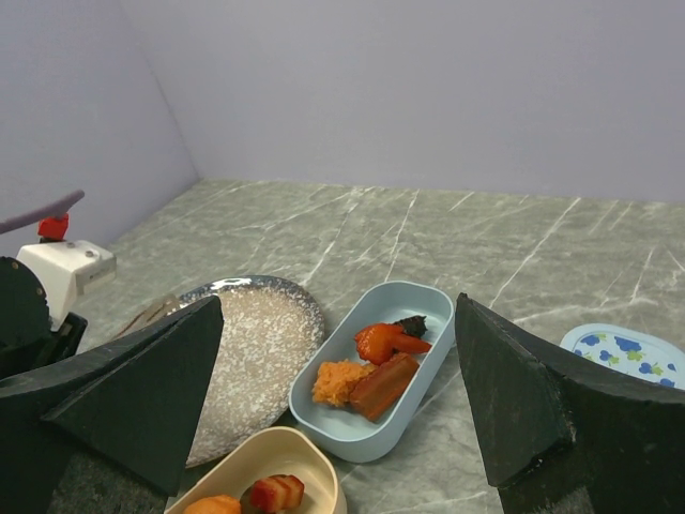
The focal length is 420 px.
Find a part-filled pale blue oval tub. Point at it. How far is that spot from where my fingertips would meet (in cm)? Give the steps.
Where the fingertips would meet: pixel (335, 307), depth ≈ 14.9 cm
Part-filled pale blue oval tub: pixel (364, 441), depth ≈ 32.7 cm
Forward = object depth - fingertip depth = 32.7 - 14.9 = 17.8 cm
Right of the fingertips ≈ 1.6 cm
Down from the fingertips ≈ 12.6 cm
Straight-line distance = √(forward² + right² + down²) = √(17.8² + 1.6² + 12.6²) = 21.9 cm
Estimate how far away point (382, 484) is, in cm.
33.7
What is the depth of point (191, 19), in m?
0.74
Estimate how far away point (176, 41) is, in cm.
79.0
